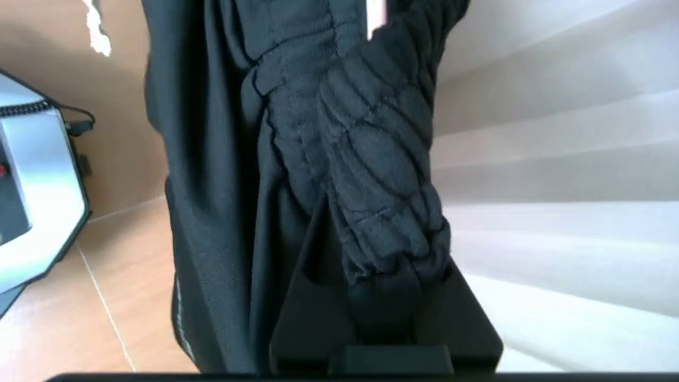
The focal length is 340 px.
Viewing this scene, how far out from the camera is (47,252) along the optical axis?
2.219 ft

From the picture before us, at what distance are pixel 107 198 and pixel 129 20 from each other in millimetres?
508

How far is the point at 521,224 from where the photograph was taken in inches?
28.87

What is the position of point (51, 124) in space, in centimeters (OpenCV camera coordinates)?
(-58.2, -13.8, 69.8)

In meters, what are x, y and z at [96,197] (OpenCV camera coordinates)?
(-0.642, 0.017, 0.916)

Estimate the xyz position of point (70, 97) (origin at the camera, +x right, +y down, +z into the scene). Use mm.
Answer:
(-697, -250, 897)

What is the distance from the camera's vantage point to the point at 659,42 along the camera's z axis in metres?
0.437

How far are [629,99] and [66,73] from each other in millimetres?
1214

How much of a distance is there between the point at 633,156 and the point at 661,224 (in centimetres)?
10.8

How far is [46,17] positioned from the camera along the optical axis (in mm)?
873

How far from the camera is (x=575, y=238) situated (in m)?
0.624

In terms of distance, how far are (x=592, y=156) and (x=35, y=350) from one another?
51.21 inches

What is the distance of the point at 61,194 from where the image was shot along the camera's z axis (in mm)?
702

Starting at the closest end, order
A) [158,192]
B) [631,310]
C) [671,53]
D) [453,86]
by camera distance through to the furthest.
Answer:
1. [671,53]
2. [631,310]
3. [453,86]
4. [158,192]

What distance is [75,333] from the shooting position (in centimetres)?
90.5

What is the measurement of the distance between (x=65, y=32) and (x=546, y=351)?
1.454 meters

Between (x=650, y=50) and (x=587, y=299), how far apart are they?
0.451 meters

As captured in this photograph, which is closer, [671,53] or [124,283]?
[671,53]

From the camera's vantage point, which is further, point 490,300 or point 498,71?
point 490,300

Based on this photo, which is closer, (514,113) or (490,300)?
(514,113)

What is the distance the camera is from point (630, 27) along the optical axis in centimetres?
45.8

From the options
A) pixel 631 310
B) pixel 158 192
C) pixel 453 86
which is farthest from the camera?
pixel 158 192

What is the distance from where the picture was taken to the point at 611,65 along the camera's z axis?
0.490 metres
